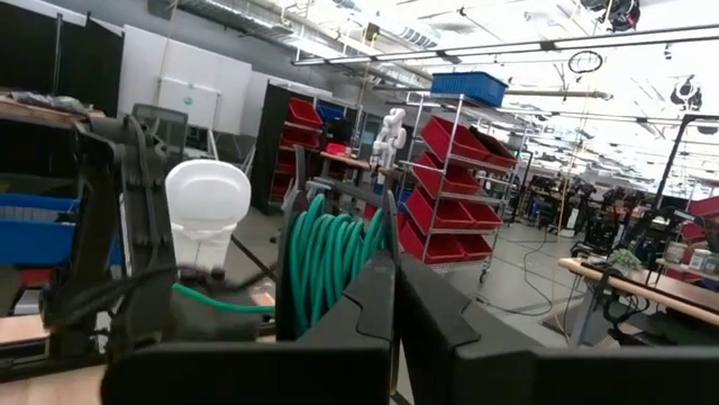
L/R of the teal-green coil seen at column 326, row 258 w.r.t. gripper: Left.
